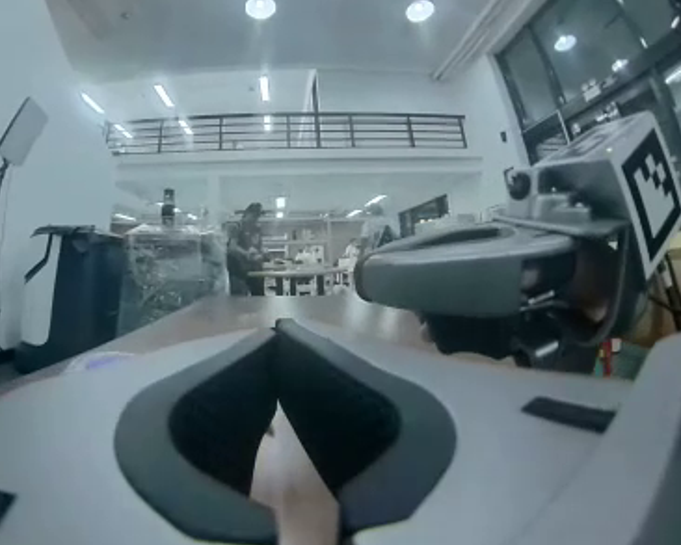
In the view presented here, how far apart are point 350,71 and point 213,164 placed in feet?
12.48

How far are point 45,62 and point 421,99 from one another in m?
6.64

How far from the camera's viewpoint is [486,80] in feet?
15.52

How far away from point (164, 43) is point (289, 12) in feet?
8.88

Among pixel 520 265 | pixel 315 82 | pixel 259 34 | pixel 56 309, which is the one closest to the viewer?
pixel 520 265

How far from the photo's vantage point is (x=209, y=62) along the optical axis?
14.285ft

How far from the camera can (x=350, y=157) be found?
494.0 centimetres

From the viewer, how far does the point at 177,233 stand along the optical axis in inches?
51.33

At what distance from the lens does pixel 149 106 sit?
16.786 ft

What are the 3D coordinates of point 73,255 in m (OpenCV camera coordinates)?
(-1.652, 0.007, 1.298)

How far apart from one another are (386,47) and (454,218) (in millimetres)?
4118

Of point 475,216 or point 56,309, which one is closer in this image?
point 56,309

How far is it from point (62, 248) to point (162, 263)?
0.85 metres

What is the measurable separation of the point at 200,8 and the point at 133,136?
3065 mm

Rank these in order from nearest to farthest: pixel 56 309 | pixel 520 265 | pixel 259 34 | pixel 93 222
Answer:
pixel 520 265, pixel 56 309, pixel 93 222, pixel 259 34

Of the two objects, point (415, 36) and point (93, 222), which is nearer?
point (93, 222)

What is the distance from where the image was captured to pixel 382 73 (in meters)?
5.40

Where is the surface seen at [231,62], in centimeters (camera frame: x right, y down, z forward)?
(-217.0, -440.4, 449.5)

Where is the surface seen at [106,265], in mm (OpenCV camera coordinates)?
(-1528, 42, 1495)

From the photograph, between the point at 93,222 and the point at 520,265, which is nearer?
the point at 520,265

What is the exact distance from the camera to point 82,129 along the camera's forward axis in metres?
1.71

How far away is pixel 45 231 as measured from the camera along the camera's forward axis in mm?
1232

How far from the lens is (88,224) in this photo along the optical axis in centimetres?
210.3
